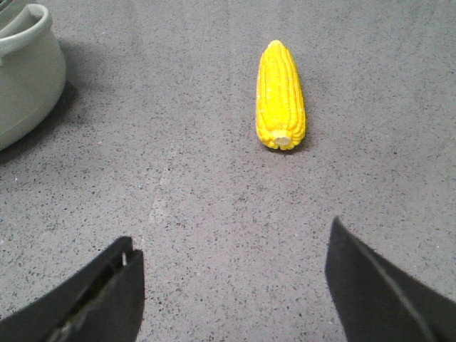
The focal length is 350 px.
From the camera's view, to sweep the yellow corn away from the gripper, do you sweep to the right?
yes
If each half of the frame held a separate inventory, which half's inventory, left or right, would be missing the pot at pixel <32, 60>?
right
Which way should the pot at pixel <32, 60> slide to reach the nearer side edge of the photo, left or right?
left
